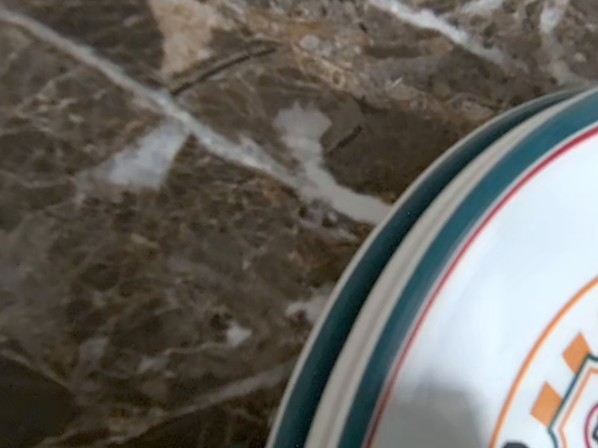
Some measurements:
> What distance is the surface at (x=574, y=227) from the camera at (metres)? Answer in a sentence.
In camera coordinates, the surface at (x=574, y=227) has a depth of 0.103 m.
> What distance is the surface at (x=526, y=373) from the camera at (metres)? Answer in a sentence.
In camera coordinates, the surface at (x=526, y=373) has a depth of 0.103 m.
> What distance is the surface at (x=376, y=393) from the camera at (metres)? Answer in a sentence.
In camera coordinates, the surface at (x=376, y=393) has a depth of 0.082 m.
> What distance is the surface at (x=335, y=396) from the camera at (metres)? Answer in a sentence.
In camera coordinates, the surface at (x=335, y=396) has a depth of 0.083 m.
